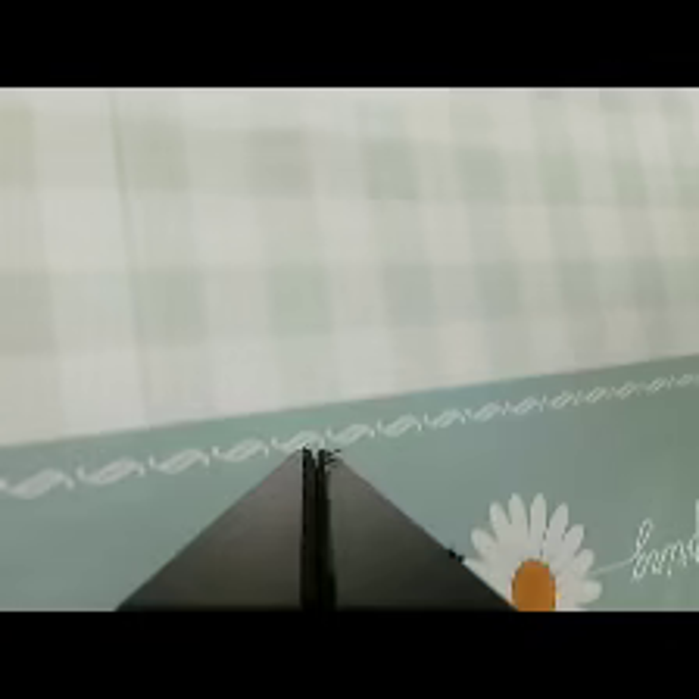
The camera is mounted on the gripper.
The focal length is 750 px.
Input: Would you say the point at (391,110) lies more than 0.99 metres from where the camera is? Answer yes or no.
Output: No
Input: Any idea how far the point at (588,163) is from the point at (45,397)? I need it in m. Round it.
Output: 0.43 metres
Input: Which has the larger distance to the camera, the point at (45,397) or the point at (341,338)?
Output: The point at (341,338)
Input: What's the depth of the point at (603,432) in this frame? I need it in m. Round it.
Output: 0.53 metres
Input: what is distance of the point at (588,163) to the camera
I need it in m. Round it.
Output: 0.57 metres
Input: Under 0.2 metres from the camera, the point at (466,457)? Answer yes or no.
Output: No
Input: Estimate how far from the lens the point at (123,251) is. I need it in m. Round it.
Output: 0.38 metres
